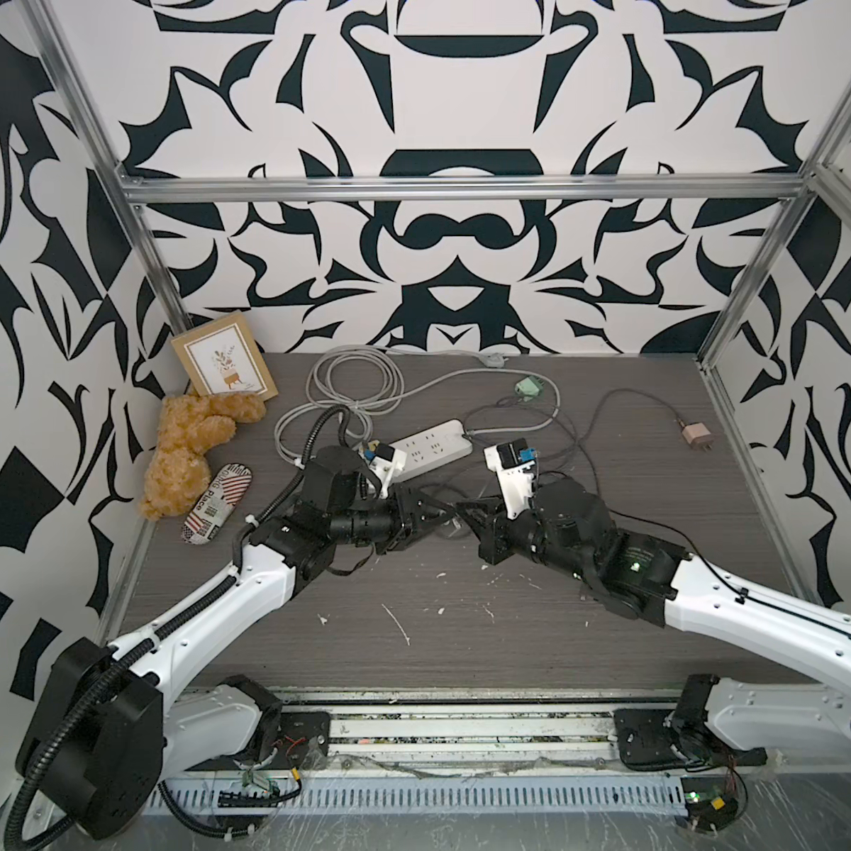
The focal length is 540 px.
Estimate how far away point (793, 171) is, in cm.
92.6
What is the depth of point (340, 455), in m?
0.649
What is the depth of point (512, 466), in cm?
64.0
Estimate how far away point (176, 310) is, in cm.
112.8
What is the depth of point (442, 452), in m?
1.037
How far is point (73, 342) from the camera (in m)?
0.841
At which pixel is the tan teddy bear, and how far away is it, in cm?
(191, 425), 99.1 cm
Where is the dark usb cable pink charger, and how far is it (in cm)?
(584, 426), 111.4 cm
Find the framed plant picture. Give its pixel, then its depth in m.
(223, 357), 1.073 m
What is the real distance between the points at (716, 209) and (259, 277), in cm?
89.2
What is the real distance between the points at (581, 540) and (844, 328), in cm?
66.3
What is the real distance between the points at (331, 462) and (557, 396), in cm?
65.6
